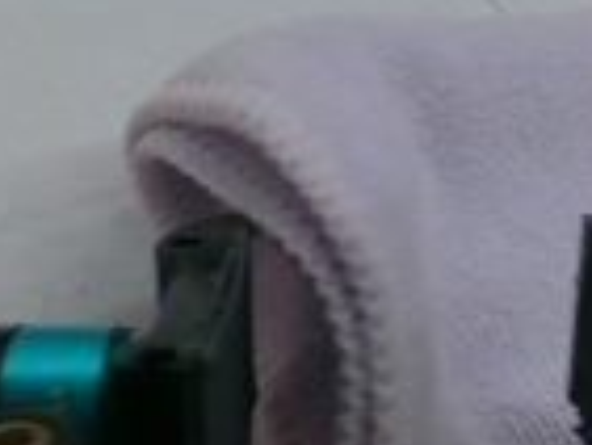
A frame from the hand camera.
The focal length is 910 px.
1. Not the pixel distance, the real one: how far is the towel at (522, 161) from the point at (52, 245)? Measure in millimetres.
They're about 86 millimeters apart.
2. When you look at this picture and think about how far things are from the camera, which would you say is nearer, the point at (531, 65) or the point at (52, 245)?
The point at (52, 245).
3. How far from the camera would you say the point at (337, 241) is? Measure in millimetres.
Around 98 millimeters.
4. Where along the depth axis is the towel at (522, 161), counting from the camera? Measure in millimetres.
168 millimeters or so.
